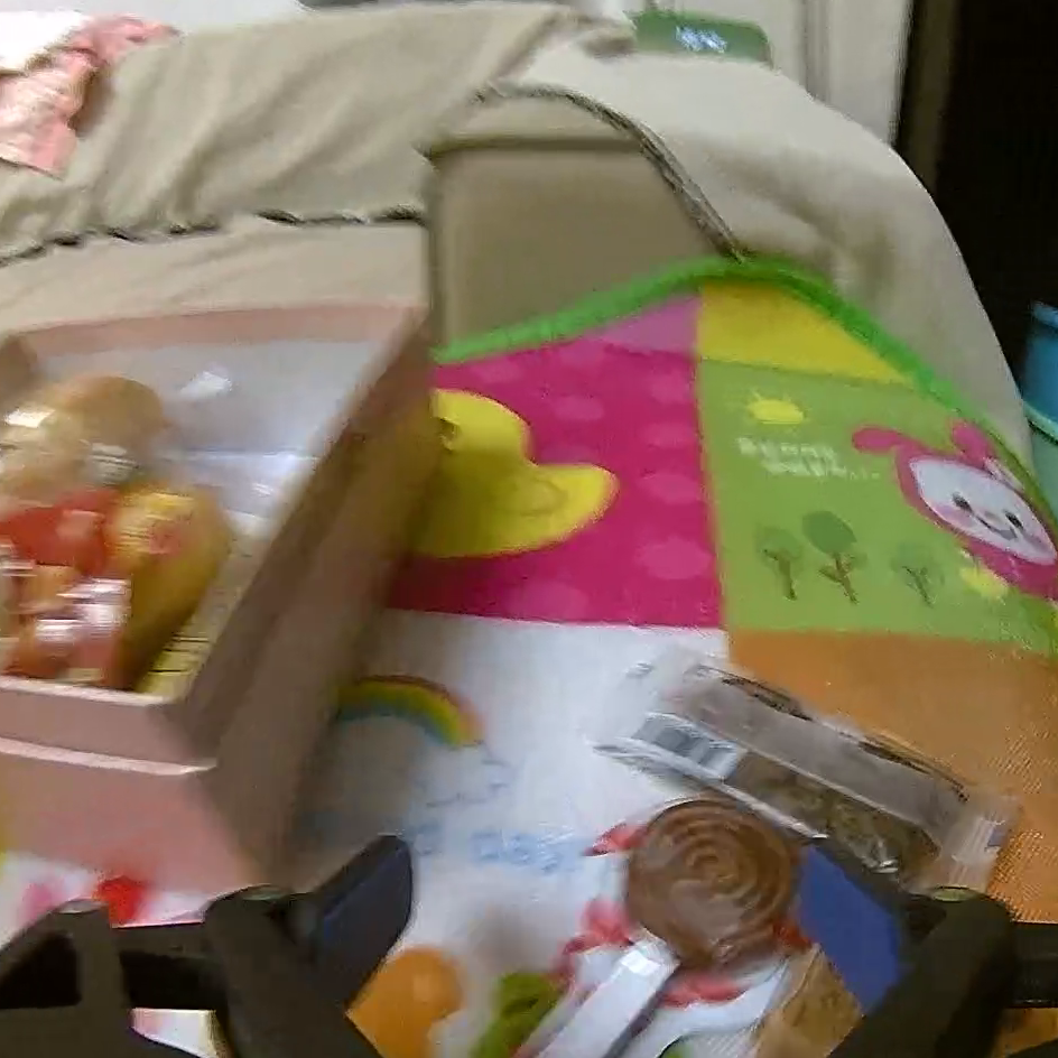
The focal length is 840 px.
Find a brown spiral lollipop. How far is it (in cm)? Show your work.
Location: (707, 875)
Endpoints: (640, 837), (775, 927)
Apparent size = √((775 − 640)² + (927 − 837)²) = 162 px
True size ≈ 3.6 cm
Depth = focal length × true size / apparent size = 840 × 3.6 / 162 = 18.7 cm
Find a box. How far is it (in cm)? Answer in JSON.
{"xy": [173, 779], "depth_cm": 14.3}
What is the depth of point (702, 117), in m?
0.345
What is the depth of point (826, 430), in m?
0.357
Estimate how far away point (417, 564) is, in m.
0.273
